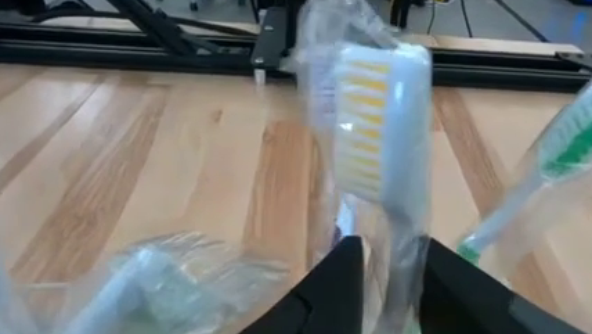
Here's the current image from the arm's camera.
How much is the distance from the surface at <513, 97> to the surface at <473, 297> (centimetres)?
roughly 48.6 centimetres

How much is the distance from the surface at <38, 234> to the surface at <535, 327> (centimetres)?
roughly 32.0 centimetres

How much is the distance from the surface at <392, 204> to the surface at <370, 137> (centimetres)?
roughly 1.7 centimetres

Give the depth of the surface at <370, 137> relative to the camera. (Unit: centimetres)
roughly 10.6 centimetres

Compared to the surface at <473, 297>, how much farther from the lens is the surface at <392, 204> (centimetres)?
roughly 3.6 centimetres

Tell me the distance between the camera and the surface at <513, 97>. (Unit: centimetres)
roughly 49.1 centimetres

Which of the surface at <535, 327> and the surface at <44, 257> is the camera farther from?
the surface at <44, 257>

